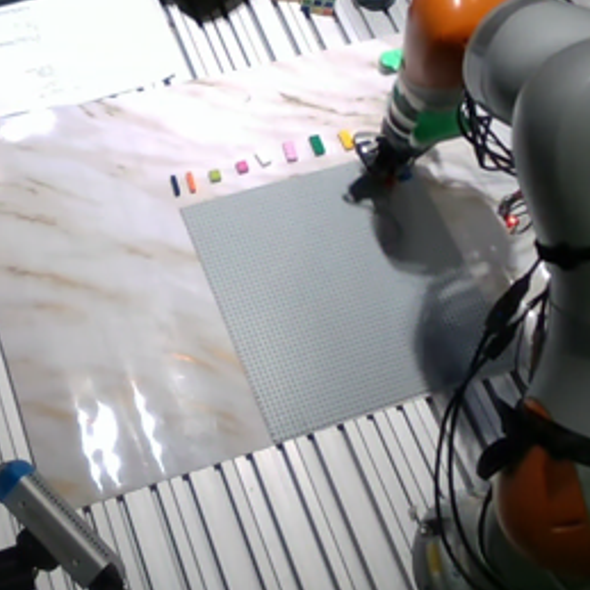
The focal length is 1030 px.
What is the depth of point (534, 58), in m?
1.003
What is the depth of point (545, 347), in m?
0.983
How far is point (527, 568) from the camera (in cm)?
98.5
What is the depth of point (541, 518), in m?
0.961
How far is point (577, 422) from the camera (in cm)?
93.9
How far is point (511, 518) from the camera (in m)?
0.980
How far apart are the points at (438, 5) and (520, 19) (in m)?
0.173
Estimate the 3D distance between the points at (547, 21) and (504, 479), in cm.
44.6
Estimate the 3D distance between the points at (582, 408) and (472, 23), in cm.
47.4
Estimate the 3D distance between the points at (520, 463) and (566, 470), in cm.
4.4
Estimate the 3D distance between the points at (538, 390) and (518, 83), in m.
0.301
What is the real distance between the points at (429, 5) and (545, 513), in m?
0.586
